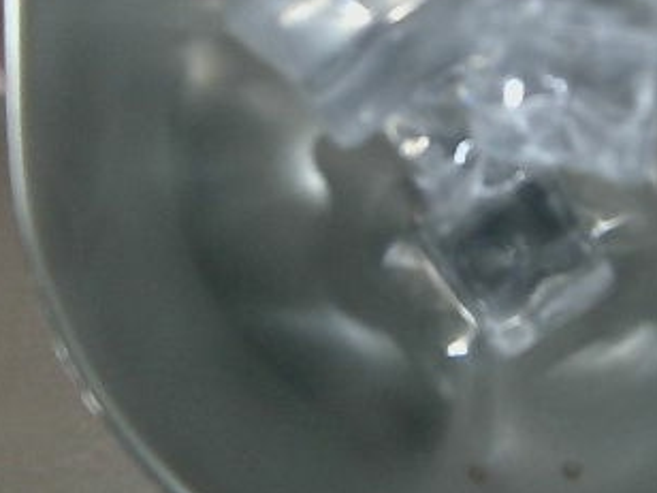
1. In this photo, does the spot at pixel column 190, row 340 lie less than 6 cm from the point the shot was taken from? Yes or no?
No
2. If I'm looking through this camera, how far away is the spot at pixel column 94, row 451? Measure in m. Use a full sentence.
The distance from the camera to the spot at pixel column 94, row 451 is 0.242 m.
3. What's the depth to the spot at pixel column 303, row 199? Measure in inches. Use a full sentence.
In camera coordinates, the spot at pixel column 303, row 199 has a depth of 5.2 in.
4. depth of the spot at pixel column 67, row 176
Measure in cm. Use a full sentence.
From where the picture was taken, the spot at pixel column 67, row 176 is about 11.4 cm away.
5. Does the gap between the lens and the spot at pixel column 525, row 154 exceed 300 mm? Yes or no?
No
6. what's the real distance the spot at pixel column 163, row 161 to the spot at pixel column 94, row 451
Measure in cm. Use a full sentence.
As the crow flies, the spot at pixel column 163, row 161 to the spot at pixel column 94, row 451 is 13.5 cm.
